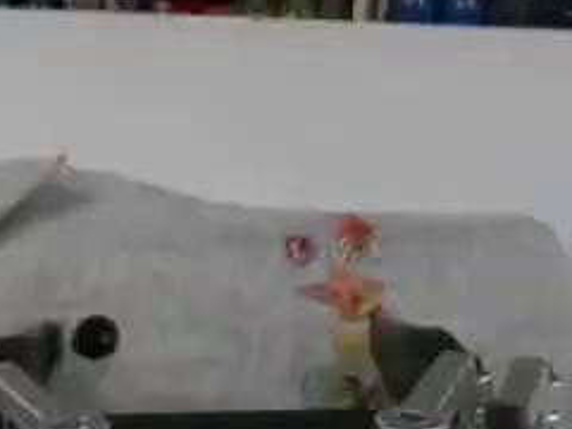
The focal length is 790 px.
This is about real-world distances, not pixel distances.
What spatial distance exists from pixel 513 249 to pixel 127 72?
229 millimetres

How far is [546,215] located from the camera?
0.35 metres

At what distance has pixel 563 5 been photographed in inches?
50.78

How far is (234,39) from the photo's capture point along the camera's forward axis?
0.48 metres

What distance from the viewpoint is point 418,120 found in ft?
1.34

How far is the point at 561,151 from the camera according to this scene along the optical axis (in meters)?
0.39

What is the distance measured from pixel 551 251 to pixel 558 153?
8.8cm

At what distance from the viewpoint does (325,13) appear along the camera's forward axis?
1309 mm

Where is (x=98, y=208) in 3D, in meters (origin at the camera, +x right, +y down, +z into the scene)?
(-0.072, -0.002, 0.296)

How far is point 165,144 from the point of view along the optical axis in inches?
14.62

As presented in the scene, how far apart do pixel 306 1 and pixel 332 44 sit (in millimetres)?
823

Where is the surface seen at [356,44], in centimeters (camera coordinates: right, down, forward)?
(4.1, -10.3, 48.1)

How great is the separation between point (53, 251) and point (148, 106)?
0.474 feet

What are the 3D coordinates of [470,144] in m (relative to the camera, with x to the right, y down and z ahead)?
(0.088, -0.034, 0.392)

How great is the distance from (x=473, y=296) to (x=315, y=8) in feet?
3.53

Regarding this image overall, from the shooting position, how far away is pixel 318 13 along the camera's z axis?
131.6 cm

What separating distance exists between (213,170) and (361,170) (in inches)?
2.66

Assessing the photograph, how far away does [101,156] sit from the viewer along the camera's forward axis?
35.9 centimetres
